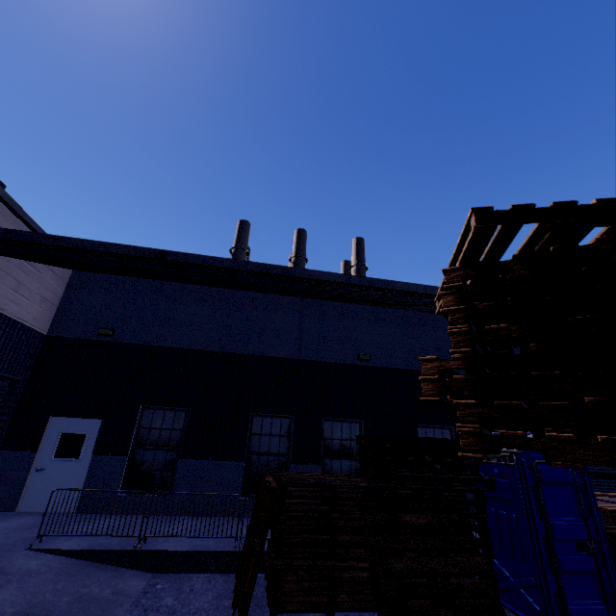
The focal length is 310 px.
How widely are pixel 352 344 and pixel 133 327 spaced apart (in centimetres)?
803

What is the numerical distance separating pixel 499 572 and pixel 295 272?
690 cm

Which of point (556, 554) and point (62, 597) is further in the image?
point (556, 554)

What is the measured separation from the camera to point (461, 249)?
3143 millimetres

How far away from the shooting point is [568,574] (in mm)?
5102

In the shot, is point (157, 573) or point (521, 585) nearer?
point (521, 585)

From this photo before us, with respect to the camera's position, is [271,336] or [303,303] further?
[303,303]

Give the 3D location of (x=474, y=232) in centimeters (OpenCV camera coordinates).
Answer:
(140, -63, 258)

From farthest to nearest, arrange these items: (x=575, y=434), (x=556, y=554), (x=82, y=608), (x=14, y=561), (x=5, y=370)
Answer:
1. (x=5, y=370)
2. (x=14, y=561)
3. (x=556, y=554)
4. (x=82, y=608)
5. (x=575, y=434)

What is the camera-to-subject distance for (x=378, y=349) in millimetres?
12133

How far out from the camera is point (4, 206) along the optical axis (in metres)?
8.15

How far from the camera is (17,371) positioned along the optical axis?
9.26m

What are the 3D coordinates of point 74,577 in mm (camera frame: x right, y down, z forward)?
(-4129, 4760, 5449)

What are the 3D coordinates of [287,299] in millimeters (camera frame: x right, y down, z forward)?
(-826, -326, 12289)

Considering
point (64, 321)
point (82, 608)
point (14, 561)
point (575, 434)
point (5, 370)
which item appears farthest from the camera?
point (64, 321)

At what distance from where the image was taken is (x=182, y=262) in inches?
218

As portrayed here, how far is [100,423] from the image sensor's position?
9.66 m

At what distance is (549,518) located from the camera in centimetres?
537

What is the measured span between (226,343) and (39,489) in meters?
6.57

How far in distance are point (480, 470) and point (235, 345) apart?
26.8 ft

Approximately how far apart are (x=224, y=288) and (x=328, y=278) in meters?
6.99

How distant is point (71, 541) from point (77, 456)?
3359mm

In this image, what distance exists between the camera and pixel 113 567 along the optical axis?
19.9 ft
